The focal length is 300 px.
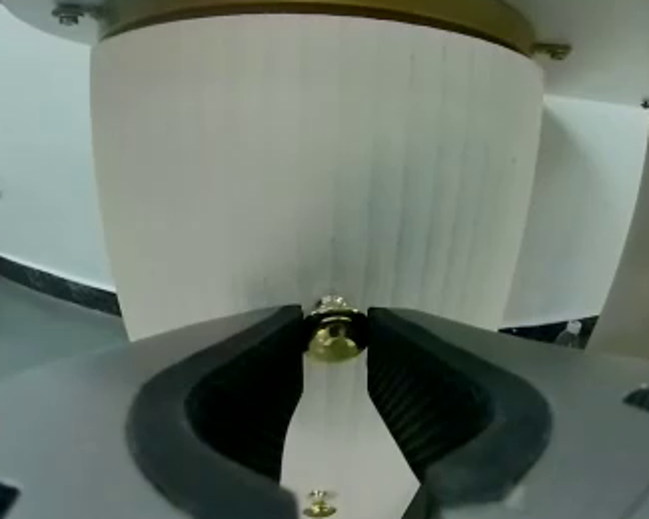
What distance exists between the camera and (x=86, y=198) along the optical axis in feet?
2.398

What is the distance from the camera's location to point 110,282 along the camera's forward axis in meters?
0.865

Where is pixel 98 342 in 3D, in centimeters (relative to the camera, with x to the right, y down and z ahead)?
(-68.1, 29.4, 84.1)

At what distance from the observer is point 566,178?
1.987 feet

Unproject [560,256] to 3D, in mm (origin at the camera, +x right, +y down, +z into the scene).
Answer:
(632, 30, 709)

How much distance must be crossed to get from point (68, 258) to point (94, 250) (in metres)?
0.144

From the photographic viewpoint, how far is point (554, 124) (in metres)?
0.545

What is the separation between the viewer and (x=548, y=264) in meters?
0.721

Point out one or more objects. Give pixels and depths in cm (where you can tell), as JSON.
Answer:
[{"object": "ribbed cream drum", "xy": [308, 154]}, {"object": "small brass knob", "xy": [330, 336], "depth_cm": 10.8}]

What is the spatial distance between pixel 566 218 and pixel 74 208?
53.87 inches

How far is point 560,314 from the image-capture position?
0.805 metres

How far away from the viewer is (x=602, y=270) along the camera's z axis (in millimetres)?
733

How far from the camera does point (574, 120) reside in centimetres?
53.7

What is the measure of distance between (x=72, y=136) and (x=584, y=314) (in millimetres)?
1604
